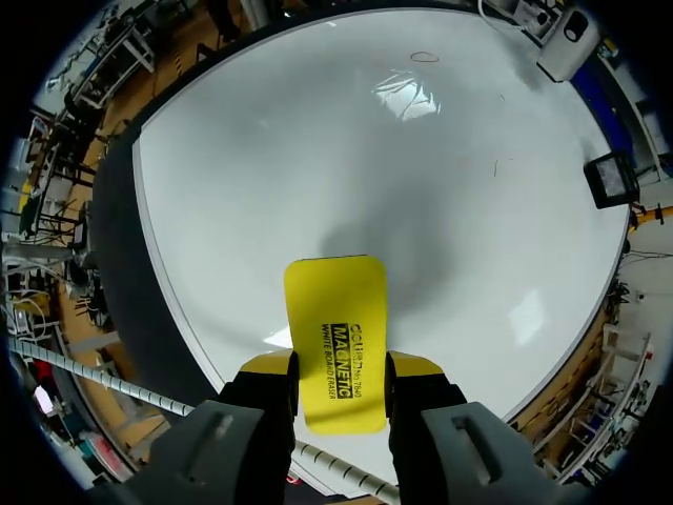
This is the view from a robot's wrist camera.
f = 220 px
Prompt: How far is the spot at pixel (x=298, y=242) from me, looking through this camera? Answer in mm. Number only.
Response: 168

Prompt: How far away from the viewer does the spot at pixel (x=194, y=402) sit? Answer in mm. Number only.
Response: 165

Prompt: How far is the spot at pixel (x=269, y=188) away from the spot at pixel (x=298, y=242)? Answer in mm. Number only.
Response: 52

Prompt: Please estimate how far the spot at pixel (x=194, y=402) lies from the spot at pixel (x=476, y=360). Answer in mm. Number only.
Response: 296

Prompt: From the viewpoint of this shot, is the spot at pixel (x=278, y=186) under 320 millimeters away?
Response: Yes

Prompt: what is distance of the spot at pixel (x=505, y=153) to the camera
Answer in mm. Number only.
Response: 166

